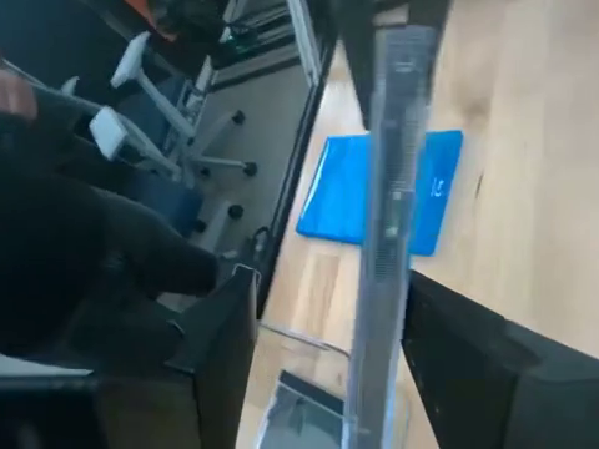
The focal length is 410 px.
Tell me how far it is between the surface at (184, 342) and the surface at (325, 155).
18.9 inches
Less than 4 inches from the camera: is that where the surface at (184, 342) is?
yes
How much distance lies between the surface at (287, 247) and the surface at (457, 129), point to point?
9.4 inches
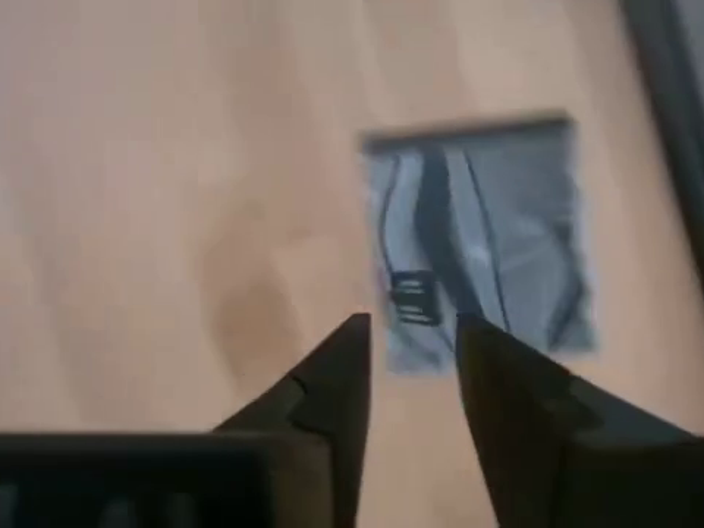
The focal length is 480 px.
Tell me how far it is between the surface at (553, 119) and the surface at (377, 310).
6.2 inches
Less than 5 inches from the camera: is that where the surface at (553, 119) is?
no
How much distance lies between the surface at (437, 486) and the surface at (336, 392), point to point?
9.4 inches
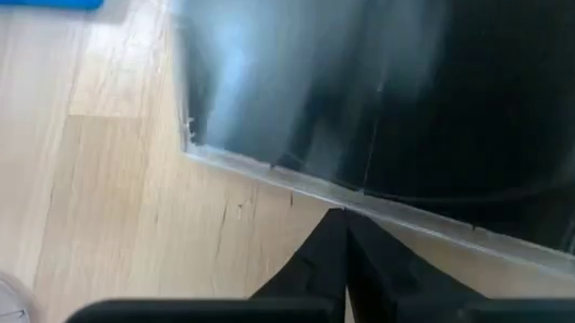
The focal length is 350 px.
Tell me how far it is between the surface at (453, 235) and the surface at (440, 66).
1.6 inches
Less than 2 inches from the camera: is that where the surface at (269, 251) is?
no
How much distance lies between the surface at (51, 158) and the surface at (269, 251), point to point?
3.2 inches
